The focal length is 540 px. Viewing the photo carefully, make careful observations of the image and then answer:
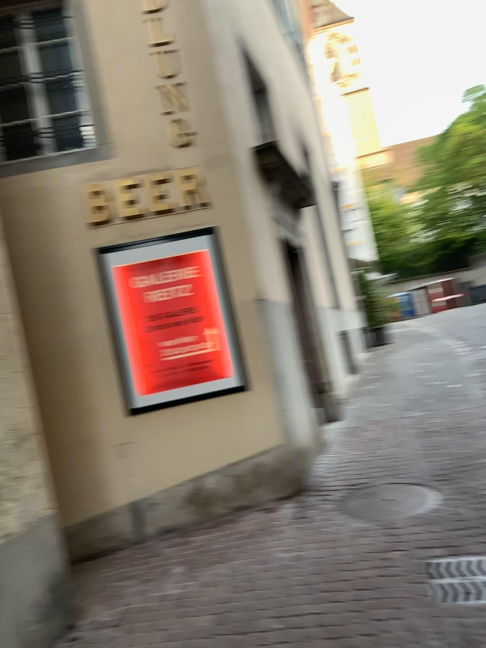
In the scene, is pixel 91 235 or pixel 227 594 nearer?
pixel 227 594

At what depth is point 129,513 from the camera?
449 cm

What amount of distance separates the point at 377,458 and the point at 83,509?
261 centimetres

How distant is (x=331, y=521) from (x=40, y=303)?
2.92 meters

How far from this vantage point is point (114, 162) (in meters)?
4.70

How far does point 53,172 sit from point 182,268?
1.36 m

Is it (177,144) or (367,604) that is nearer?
(367,604)

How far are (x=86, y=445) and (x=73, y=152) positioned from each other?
8.21 ft

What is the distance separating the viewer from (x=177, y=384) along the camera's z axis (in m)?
4.70

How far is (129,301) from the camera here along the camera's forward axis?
472cm

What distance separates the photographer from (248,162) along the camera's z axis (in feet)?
15.9

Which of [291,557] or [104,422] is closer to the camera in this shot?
[291,557]

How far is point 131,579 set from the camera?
12.1 ft

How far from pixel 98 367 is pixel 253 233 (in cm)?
175

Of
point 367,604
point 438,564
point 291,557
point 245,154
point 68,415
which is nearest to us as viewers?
point 367,604

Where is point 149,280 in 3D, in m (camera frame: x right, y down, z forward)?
(-0.82, -0.36, 4.74)

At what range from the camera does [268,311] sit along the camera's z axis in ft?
15.4

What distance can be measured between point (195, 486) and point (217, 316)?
4.73ft

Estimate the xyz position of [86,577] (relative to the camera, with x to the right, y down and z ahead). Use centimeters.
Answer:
(-115, 186, 396)

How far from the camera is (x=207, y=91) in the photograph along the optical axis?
15.8 feet

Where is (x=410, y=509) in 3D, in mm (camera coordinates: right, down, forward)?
(1174, 1319, 3838)

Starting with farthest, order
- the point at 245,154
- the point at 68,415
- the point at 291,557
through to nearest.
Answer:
1. the point at 245,154
2. the point at 68,415
3. the point at 291,557

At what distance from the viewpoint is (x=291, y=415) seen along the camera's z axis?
4.76m
